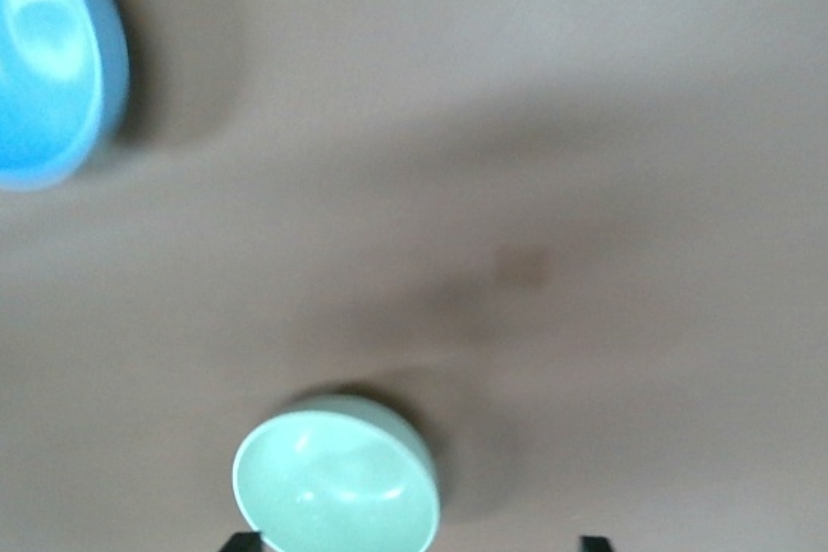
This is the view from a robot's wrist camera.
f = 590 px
Operator: Before grasping the pale mint-green bowl at (334, 479), should you move the gripper right? (Y/N)
Robot: N
Operator: In which direction and by how much should the end effector translate sideways to align with the blue bowl at (50, 41) in millimetres? No need to be exact.
Robot: 204 mm left
Operator: How far off is the pale mint-green bowl at (334, 479) from whoever took this picture in millimetres? No need to be exact.
Robot: 404 mm
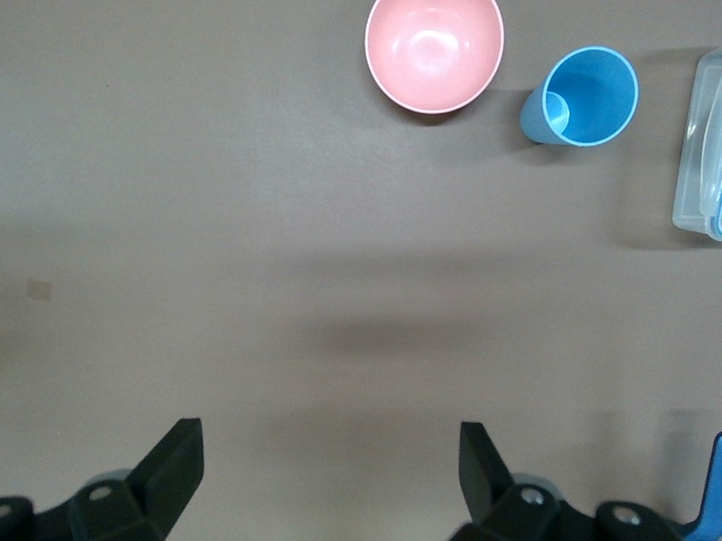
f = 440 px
Operator: Before grasping the pink bowl at (432, 50), should you move the gripper right? (Y/N)
Robot: Y
Operator: How far off is the pink bowl at (432, 50) from whoever took this picture in millimetres? No need to be exact.
Robot: 459 mm
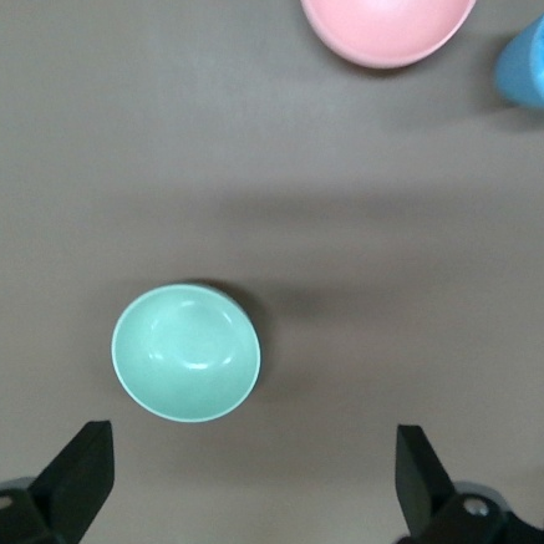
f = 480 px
Operator: Before grasping the pink bowl at (382, 11), should you move the gripper right? (Y/N)
Robot: Y
Operator: How far off is the pink bowl at (382, 11) from whoever took this picture in millimetres? No need to be exact.
Robot: 392 mm
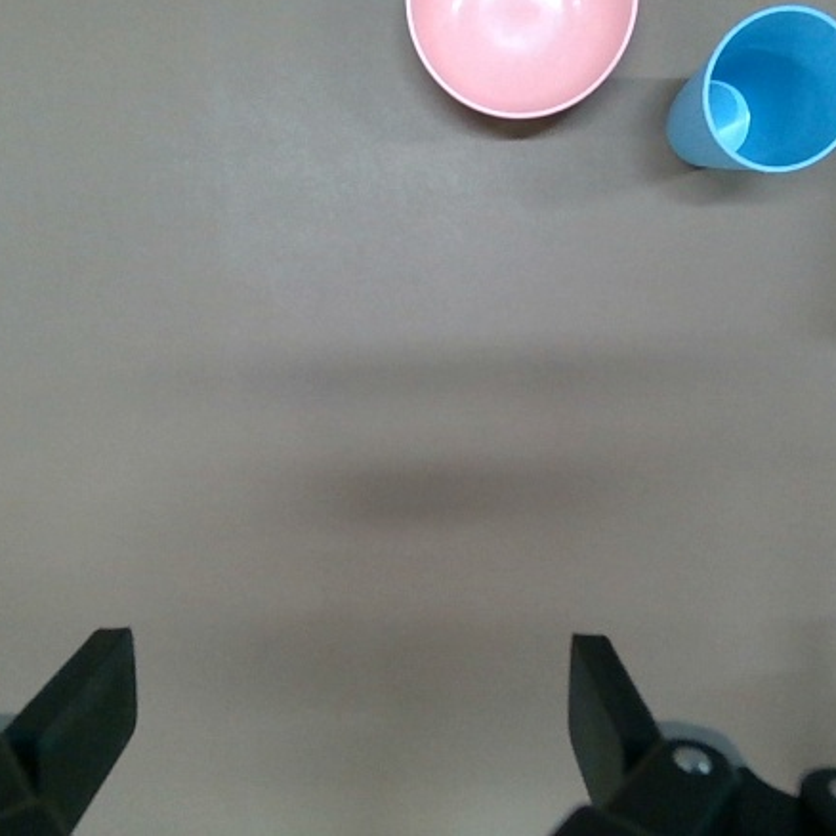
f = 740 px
Operator: Before grasping the pink bowl at (520, 4), should you move the gripper right? (Y/N)
Robot: Y
Operator: How far off is the pink bowl at (520, 4) from whoever took this picture in millimetres? No need to be exact.
Robot: 462 mm
